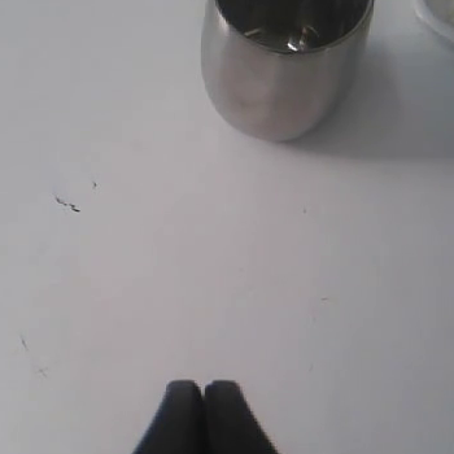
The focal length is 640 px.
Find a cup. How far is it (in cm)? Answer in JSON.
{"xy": [286, 36], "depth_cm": 32.4}
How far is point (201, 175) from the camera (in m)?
0.323
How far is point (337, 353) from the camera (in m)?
0.289
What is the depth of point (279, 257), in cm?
30.7
